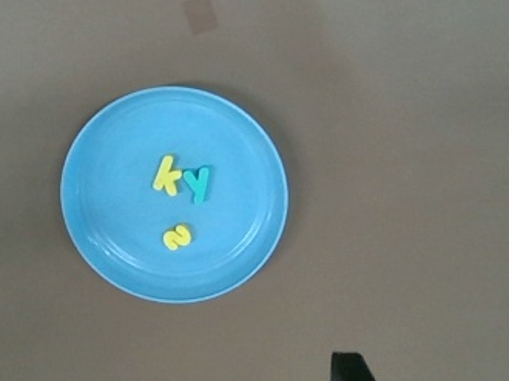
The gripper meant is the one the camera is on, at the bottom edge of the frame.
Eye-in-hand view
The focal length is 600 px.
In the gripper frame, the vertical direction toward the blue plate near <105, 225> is down.
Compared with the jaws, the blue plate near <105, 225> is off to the left.
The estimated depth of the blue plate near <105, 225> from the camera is 545 mm.
